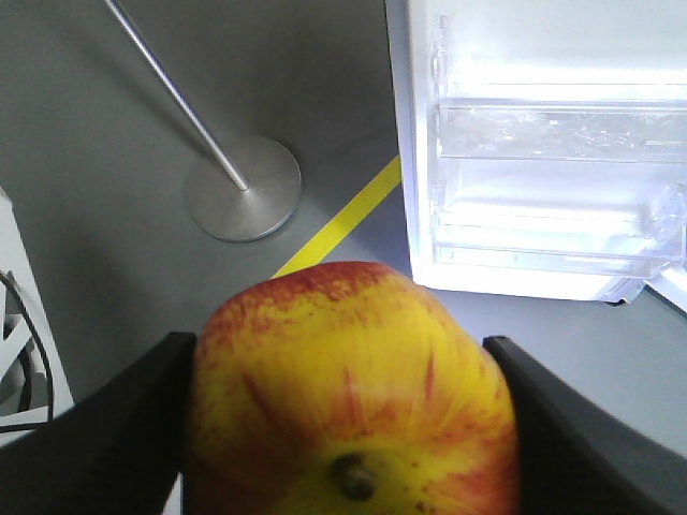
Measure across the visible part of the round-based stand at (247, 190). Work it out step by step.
Physical size ≈ 27.5 cm
Opposite edges: (194, 218), (297, 165)
Apparent size = √((297 − 194)² + (218 − 165)²) = 116 px
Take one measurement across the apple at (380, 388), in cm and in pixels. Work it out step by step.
Physical size ≈ 5.9 cm
Opposite edges: (191, 388), (507, 388)
Apparent size = 507 − 191 = 316 px
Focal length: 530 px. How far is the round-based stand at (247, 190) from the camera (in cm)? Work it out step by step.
Depth = focal length × physical size ÷ apparent size = 530 × 27.5 ÷ 116 = 125.6 cm
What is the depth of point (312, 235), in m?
1.185
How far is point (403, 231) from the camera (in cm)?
114.0
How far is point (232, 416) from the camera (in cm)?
8.9
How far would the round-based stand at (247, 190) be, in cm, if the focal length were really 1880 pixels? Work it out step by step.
Depth = focal length × physical size ÷ apparent size = 1880 × 27.5 ÷ 116 = 445.7 cm
